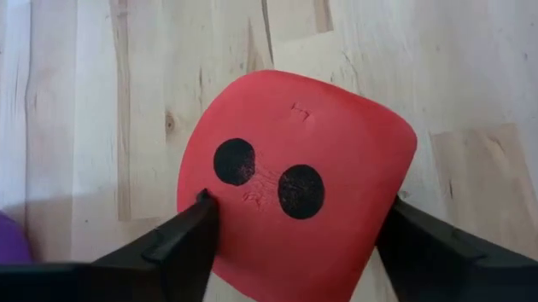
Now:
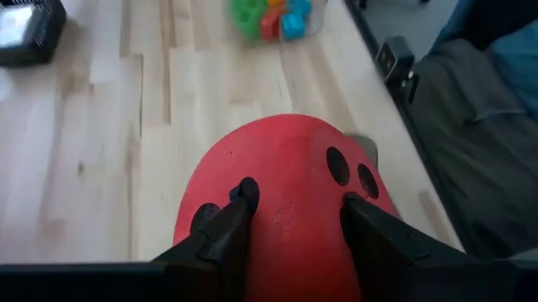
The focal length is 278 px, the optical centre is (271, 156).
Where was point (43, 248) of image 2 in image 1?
hidden
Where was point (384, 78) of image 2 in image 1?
out of view
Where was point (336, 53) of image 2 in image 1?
out of view
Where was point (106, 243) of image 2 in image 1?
hidden
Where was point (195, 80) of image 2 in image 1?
out of view
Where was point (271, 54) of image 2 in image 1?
out of view
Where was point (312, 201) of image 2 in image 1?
moved
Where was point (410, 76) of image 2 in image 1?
out of view
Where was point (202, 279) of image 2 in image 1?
on the gripper
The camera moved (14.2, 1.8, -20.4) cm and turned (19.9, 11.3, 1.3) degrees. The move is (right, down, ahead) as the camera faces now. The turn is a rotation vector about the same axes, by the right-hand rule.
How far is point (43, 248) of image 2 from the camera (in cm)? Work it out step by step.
In image 1: hidden, so can't triangulate
Depth: about 33.0 cm
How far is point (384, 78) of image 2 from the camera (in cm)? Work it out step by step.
In image 1: out of view, so can't triangulate
Depth: about 40.5 cm
